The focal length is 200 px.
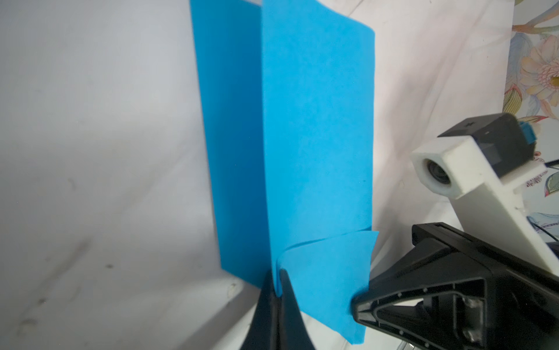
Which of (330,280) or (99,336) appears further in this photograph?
(330,280)

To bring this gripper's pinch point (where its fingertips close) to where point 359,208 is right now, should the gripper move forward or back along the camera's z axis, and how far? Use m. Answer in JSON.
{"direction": "forward", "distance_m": 0.027}

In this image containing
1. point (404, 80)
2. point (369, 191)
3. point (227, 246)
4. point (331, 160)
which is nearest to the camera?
point (227, 246)

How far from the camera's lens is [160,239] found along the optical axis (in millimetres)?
66

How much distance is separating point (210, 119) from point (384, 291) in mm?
147

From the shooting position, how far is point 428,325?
138 millimetres

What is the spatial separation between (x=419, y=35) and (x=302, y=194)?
16.5 cm

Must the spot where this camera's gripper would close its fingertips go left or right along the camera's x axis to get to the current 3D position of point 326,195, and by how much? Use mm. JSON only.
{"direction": "right", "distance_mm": 27}

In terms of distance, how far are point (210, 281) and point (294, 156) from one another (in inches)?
2.35

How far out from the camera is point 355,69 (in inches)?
3.92

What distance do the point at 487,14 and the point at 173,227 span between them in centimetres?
43.6

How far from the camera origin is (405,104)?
6.09 inches

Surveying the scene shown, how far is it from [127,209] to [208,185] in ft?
0.082

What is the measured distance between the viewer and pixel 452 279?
0.384 ft

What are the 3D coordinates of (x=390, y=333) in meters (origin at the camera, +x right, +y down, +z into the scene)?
(0.078, 0.104, 0.132)

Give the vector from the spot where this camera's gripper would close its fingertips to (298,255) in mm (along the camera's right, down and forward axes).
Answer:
(12, -10, 7)

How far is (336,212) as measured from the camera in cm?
11.0

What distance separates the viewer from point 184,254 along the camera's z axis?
0.072 metres

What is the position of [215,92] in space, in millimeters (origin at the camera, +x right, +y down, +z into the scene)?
(-21, -25, 67)

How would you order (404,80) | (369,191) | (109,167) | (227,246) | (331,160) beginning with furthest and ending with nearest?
(404,80) > (369,191) > (331,160) > (227,246) > (109,167)

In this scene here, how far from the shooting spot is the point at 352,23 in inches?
3.69

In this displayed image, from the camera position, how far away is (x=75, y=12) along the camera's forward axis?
49mm

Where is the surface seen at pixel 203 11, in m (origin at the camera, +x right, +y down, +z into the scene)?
(-0.023, -0.047, 0.062)

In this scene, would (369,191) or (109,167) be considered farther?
(369,191)

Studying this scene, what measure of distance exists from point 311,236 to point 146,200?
0.251 ft

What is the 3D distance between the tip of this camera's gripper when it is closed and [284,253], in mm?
14
